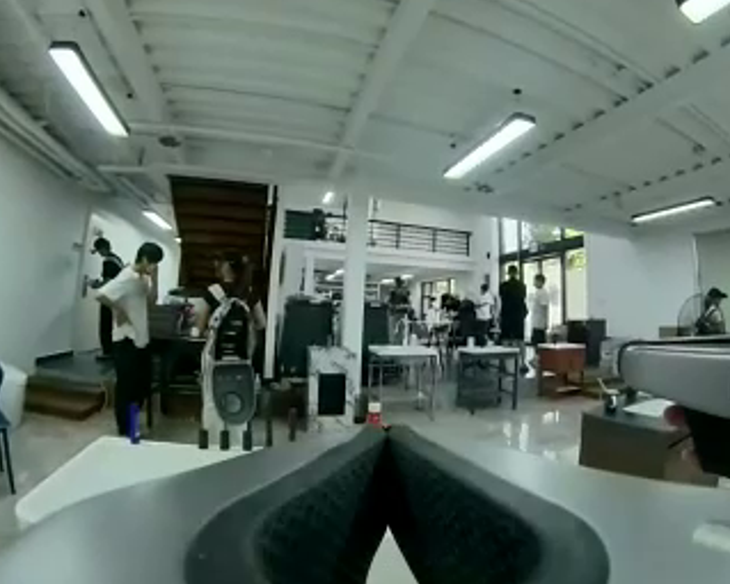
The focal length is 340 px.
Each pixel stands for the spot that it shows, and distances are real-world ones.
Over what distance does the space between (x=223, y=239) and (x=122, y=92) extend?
2.125 meters

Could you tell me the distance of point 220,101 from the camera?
7.926ft

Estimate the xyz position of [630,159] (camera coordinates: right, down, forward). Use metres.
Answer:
(2.664, -1.295, 2.741)

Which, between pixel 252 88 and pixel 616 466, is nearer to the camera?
pixel 616 466

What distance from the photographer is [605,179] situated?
10.882ft

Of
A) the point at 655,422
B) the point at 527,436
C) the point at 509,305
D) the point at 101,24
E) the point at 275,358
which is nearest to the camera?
the point at 655,422

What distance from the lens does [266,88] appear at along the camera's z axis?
2.250 meters

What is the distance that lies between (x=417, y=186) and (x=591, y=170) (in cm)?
197.4

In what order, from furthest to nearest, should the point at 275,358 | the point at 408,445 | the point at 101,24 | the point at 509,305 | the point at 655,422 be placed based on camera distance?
the point at 509,305 > the point at 275,358 > the point at 101,24 > the point at 655,422 > the point at 408,445

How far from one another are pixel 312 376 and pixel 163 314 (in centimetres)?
165.6

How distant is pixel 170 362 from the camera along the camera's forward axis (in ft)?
10.549

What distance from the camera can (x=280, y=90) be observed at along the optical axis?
7.492 ft

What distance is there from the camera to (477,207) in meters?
4.042

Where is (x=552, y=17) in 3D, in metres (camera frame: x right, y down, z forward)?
(0.986, -1.451, 1.343)

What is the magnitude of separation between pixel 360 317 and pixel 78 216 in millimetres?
3485

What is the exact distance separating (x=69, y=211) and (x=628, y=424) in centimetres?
501.0

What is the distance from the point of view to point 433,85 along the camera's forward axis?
213.3 centimetres

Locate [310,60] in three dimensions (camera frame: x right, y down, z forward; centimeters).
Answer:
(-37.9, -149.0, 194.5)

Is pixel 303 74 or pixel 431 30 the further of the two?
pixel 303 74

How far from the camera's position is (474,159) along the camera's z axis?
8.594 ft

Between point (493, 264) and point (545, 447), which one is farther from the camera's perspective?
point (493, 264)

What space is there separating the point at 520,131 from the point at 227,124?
2458mm

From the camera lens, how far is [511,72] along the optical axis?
1.883 metres
